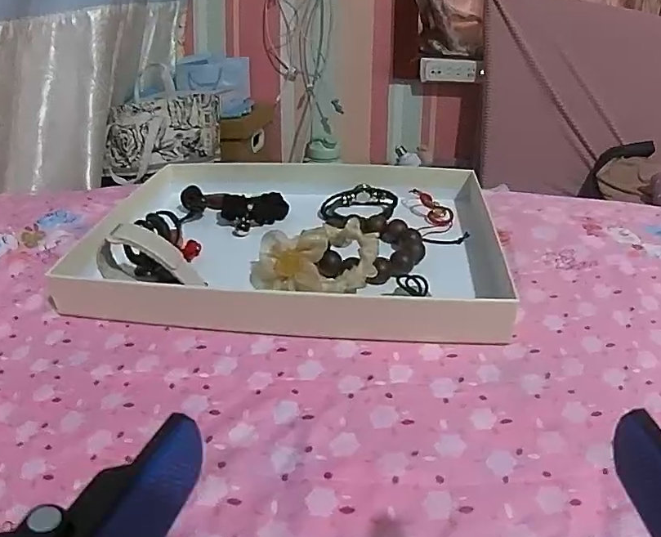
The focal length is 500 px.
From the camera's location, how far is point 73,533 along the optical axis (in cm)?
6.8

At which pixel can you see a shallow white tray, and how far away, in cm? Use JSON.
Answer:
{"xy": [282, 323], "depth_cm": 31.7}

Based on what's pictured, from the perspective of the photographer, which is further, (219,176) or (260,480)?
(219,176)

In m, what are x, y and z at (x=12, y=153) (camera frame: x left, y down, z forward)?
(0.518, -0.179, 0.678)

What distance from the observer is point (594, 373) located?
0.879 ft

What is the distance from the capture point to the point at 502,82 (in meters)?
1.104

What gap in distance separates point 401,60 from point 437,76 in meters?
0.109

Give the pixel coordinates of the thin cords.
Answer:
(359, 204)

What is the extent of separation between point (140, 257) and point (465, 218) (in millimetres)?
291

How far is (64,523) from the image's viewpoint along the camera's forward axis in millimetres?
69

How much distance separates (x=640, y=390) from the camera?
9.82 inches

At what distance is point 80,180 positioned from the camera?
785mm

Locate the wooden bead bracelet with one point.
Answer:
[403,243]

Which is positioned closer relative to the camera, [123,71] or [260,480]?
[260,480]

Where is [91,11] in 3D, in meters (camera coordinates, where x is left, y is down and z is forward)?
(0.413, -0.416, 0.691)

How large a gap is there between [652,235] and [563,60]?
854 mm

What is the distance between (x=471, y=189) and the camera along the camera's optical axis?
47.6 cm

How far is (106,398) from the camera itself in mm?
271

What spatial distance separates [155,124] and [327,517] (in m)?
0.866

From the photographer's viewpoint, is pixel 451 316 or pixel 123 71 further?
pixel 123 71

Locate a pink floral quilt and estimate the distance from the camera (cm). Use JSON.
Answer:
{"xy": [404, 384], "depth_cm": 27.9}
